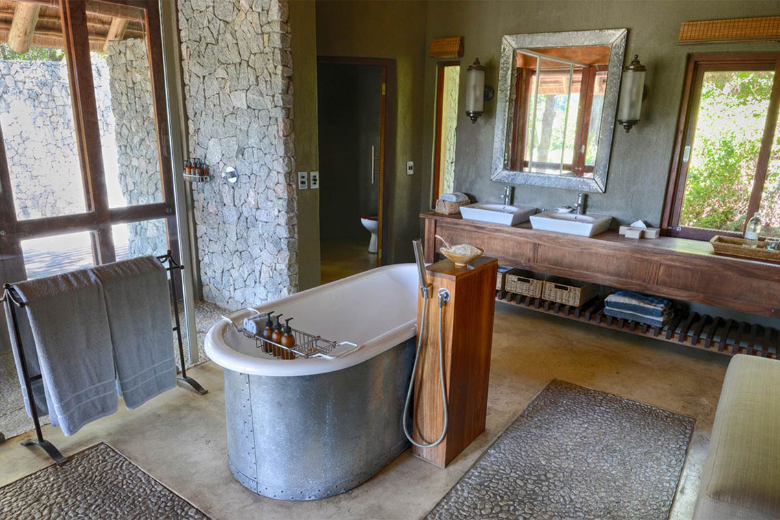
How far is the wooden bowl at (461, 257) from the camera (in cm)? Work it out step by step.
Edge pixels: (440, 252), (483, 252)
Actual size ≈ 19.9 cm
Size in the image = 483 − 440 = 43 px
Focal length ≈ 510 px
Distance = focal length × actual size ÷ size in the image = 510 × 19.9 ÷ 43 = 236.0 cm
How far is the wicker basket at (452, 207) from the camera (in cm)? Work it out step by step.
Edge pixels: (436, 201), (470, 204)
Actual size ≈ 30.9 cm
Size in the image = √((470 − 436)² + (204 − 201)²) = 34 px
Distance = focal length × actual size ÷ size in the image = 510 × 30.9 ÷ 34 = 463.5 cm
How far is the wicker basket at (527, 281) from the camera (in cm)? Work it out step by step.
Edge pixels: (504, 278), (542, 286)
Actual size ≈ 32.7 cm
Size in the image = √((542 − 504)² + (286 − 278)²) = 39 px
Distance = focal length × actual size ÷ size in the image = 510 × 32.7 ÷ 39 = 427.6 cm
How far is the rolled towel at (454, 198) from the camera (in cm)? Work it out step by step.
Edge pixels: (438, 198), (469, 198)
Actual size ≈ 28.1 cm
Size in the image = 469 − 438 = 31 px
Distance = focal length × actual size ÷ size in the image = 510 × 28.1 ÷ 31 = 462.3 cm
